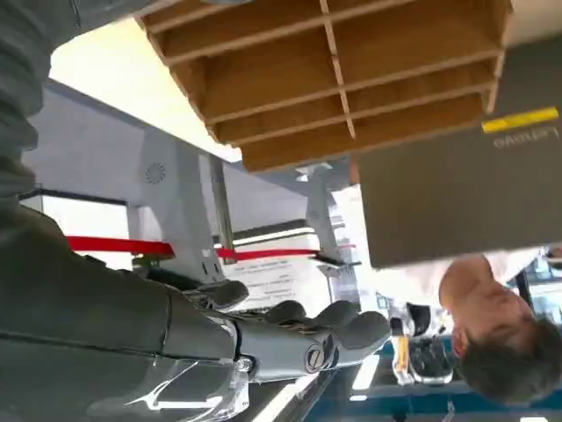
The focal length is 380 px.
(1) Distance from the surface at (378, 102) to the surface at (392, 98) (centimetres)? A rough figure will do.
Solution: 1 centimetre.
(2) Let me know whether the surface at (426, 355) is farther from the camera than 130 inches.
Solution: No.
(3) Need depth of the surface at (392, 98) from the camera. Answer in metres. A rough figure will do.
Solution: 0.27 metres.
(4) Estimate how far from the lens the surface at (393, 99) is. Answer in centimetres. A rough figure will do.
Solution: 27 centimetres.
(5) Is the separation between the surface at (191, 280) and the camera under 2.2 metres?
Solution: Yes.
